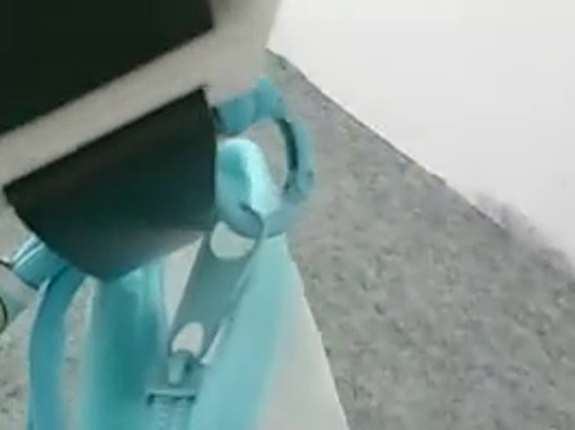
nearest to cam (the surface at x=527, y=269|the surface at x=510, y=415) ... surface at x=510, y=415
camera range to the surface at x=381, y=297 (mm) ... 421
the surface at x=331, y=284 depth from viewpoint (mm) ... 419
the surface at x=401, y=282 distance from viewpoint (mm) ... 432
